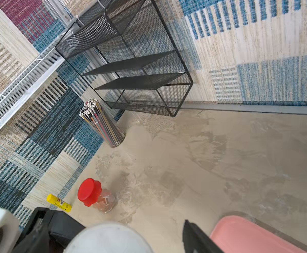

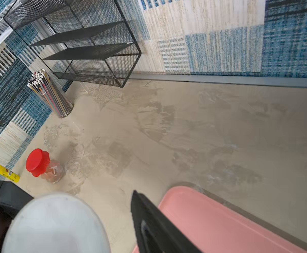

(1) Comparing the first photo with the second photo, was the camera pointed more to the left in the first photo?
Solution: Yes.
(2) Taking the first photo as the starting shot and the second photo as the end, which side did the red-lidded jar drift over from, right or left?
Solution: Right.
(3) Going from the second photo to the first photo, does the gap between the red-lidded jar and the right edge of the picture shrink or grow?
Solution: Shrink.
